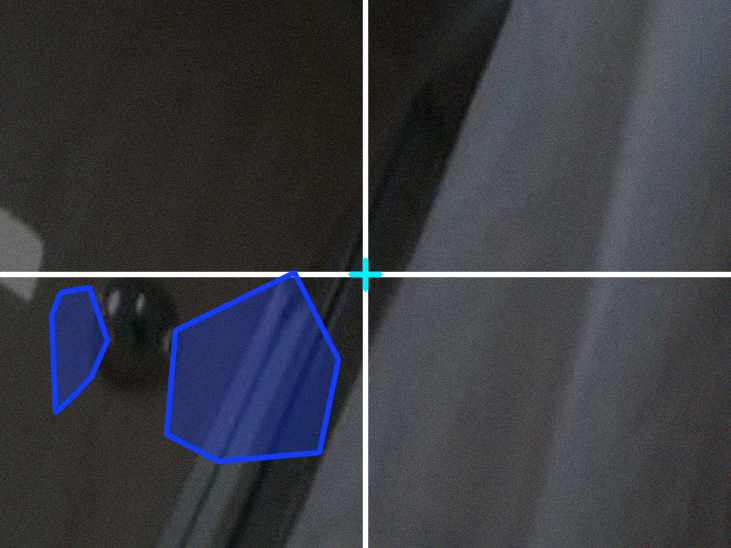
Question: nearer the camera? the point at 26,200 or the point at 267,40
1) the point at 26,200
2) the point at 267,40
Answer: 1) the point at 26,200

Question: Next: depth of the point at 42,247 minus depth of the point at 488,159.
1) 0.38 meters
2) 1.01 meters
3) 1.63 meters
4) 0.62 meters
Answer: 4) 0.62 meters

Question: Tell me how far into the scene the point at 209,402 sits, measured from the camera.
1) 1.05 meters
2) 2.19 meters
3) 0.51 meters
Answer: 1) 1.05 meters

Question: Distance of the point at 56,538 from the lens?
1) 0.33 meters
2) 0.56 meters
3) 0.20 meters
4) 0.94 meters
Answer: 4) 0.94 meters

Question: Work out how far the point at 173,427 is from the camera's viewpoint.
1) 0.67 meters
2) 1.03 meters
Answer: 2) 1.03 meters

